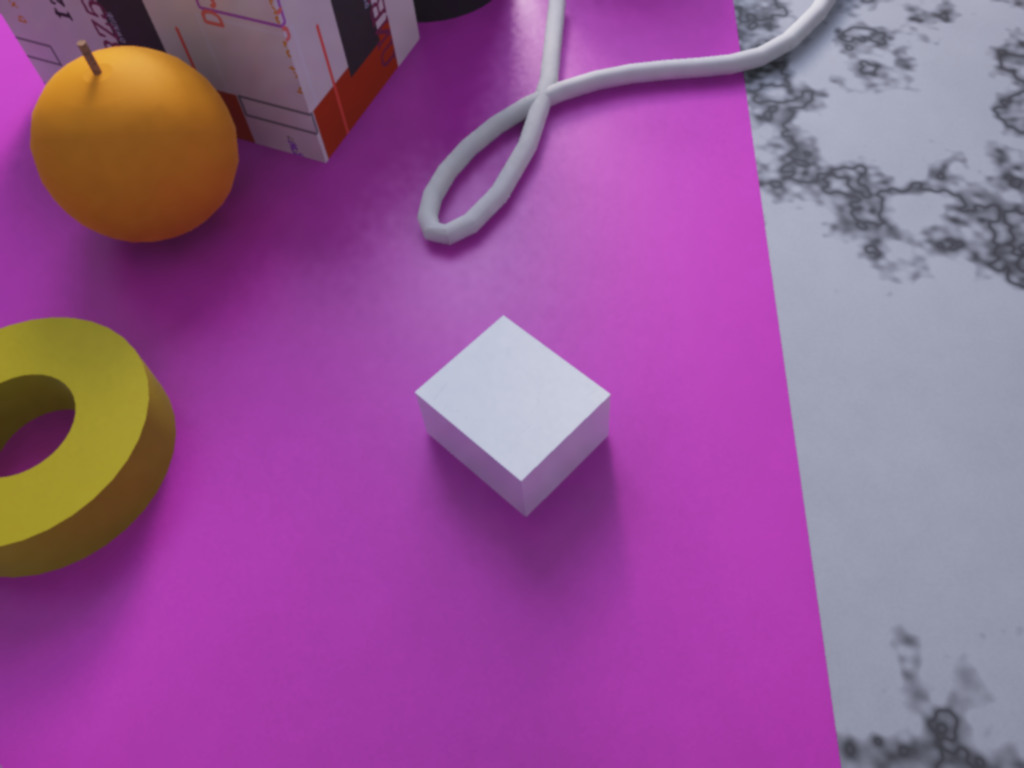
which of point (936, 403) and point (386, 36) does the camera see from farther away
point (386, 36)
Find the distance between point (20, 530) and the block at (515, 414).
12.6 centimeters
The block at (515, 414) — depth?
22.5 centimeters
Which is nearer to the camera, would you say: point (161, 765) or point (578, 355)?
point (161, 765)
